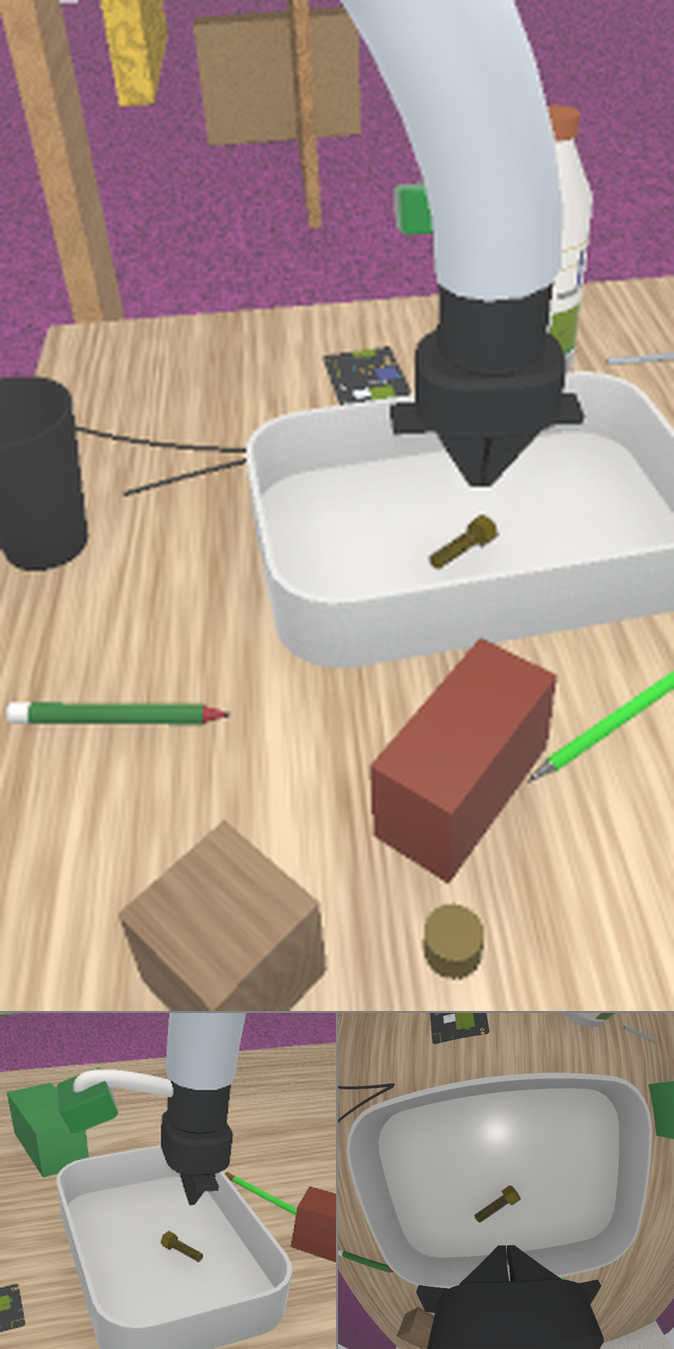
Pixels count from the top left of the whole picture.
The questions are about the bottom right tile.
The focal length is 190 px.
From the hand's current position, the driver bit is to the right.
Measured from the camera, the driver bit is 12.0 centimeters away.
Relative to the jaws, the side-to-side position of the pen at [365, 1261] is 19.5 centimeters to the left.
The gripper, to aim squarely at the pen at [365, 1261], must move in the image down.
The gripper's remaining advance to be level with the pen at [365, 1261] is 5.2 centimeters.
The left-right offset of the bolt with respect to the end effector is 0.4 centimeters to the left.
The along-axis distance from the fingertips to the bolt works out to 4.8 centimeters.
